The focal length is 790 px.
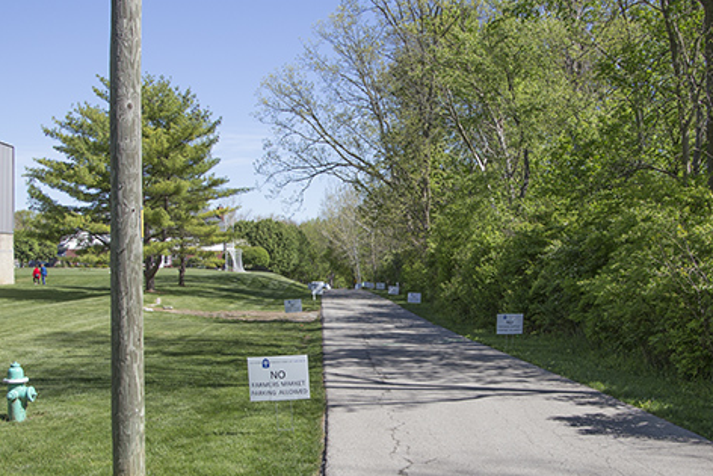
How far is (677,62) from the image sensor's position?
15853 mm

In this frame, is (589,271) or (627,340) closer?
(627,340)

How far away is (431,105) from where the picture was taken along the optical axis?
37.9m

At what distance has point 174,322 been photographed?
1115 inches

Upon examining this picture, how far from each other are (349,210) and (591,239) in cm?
6302

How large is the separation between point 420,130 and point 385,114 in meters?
2.52

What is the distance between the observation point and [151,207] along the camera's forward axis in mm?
42580

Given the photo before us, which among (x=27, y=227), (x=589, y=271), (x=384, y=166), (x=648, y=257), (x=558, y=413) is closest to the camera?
(x=558, y=413)

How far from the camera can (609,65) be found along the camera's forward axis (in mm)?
17363

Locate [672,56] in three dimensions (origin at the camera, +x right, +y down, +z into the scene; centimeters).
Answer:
(651, -371, 1617)

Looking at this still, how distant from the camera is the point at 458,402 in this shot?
33.6 ft

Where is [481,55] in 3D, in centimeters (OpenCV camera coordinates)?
(459, -667, 2919)

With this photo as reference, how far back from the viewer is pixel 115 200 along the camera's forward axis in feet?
18.8

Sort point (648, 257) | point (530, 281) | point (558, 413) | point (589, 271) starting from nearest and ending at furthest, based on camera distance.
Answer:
point (558, 413), point (648, 257), point (589, 271), point (530, 281)

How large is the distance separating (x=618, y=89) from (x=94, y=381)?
42.8 ft

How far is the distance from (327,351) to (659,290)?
802cm

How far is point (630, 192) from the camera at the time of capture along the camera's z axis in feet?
51.0

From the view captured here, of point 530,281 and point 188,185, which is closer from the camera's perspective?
point 530,281

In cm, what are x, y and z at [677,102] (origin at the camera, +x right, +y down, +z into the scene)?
(666, -281, 1624)

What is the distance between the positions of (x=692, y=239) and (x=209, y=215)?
132 ft

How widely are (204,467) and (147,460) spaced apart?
2.28ft

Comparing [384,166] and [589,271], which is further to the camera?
[384,166]

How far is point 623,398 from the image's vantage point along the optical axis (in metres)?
10.1
